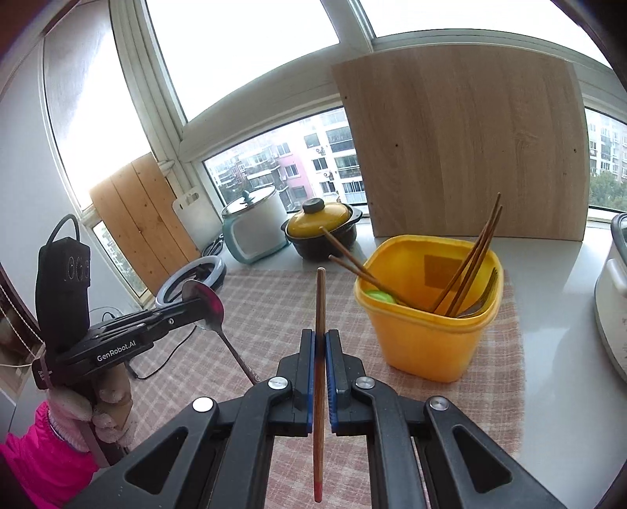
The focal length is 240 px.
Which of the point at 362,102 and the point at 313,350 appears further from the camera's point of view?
the point at 362,102

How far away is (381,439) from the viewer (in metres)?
0.05

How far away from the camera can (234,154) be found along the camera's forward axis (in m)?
0.72

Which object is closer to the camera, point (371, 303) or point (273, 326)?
point (371, 303)

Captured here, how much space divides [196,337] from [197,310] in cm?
34.2

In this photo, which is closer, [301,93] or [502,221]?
[502,221]

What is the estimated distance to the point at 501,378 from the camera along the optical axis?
0.21 meters

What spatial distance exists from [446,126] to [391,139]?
0.12 meters

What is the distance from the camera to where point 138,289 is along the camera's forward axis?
2.259 feet

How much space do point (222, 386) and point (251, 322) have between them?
0.15m

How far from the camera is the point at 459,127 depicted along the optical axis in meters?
0.34

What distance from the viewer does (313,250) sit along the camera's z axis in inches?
20.67

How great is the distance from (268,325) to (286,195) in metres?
0.48

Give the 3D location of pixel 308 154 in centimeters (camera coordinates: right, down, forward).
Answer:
(-2.1, -34.2, 63.5)

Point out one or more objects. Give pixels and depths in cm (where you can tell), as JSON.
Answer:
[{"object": "metal spoon", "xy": [212, 311], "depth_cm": 20.3}, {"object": "yellow utensil holder", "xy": [427, 337], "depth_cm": 19.4}, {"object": "single wooden chopstick", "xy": [319, 352]}, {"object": "fork", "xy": [484, 294], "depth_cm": 20.8}]

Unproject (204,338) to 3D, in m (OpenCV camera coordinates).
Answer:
(-0.239, 0.142, 0.466)

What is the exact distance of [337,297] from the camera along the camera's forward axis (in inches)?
17.32

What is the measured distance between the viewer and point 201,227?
829 mm
